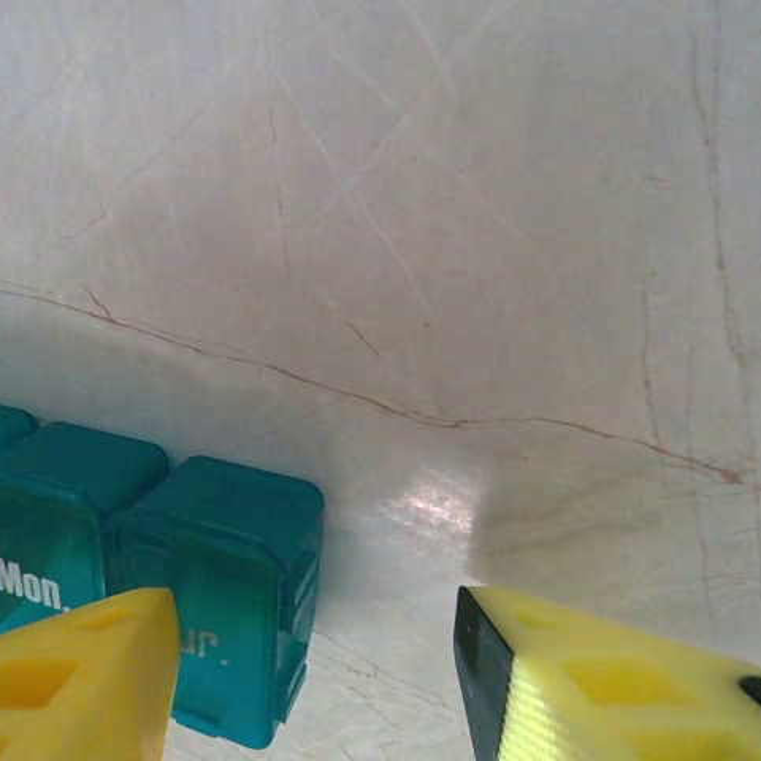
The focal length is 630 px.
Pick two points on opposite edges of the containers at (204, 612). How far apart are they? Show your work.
Physical size: about 4.3 cm
Edges: (189, 727), (226, 462)
Size in the image = sqrt((226 - 189)^2 + (727 - 462)^2) = 268 px
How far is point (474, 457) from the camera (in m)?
0.093
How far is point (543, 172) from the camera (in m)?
0.077
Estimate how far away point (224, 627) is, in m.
0.091
